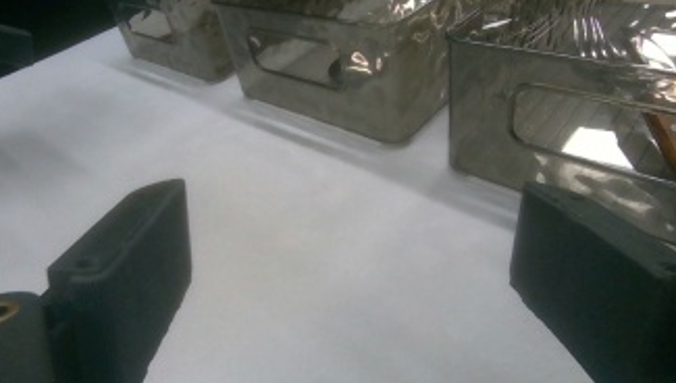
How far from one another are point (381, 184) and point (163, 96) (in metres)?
0.224

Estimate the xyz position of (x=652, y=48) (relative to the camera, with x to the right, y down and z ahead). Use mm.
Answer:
(211, -96, 313)

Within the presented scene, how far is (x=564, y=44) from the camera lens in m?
0.330

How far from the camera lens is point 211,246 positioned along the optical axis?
9.20 inches

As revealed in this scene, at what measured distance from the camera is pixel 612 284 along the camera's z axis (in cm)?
7.3

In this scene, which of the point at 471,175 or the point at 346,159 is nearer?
the point at 471,175

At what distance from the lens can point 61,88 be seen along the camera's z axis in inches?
16.41

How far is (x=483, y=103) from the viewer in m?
0.211

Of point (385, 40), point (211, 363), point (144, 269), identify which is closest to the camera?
point (144, 269)

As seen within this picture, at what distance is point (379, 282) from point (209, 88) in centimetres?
24.6

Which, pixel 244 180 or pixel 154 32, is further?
pixel 154 32

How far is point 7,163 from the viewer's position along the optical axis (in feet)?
1.071

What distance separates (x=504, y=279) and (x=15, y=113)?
1.403 ft

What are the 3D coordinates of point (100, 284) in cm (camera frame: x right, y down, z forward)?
(-3.3, 1.3, 6.0)

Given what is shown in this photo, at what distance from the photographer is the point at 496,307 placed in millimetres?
188

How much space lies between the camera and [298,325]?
19.3 cm

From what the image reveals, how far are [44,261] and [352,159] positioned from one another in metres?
0.184

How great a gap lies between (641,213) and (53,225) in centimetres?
30.7

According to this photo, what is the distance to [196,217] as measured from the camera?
25.4cm

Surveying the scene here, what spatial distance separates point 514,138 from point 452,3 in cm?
9.6

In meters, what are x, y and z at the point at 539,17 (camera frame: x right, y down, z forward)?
(0.126, -0.109, 0.286)

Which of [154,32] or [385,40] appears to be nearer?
[385,40]

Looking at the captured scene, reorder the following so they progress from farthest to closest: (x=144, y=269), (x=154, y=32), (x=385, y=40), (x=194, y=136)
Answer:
(x=154, y=32) → (x=194, y=136) → (x=385, y=40) → (x=144, y=269)
